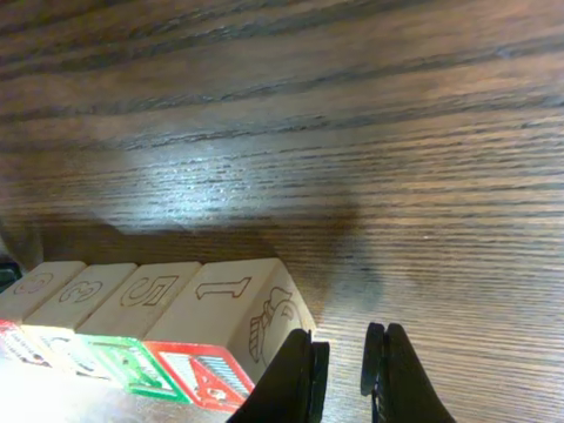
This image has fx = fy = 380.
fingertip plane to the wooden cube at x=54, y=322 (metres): 0.015
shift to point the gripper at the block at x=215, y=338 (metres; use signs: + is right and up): (-0.024, 0.009)
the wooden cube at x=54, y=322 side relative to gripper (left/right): left
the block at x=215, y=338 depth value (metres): 0.086
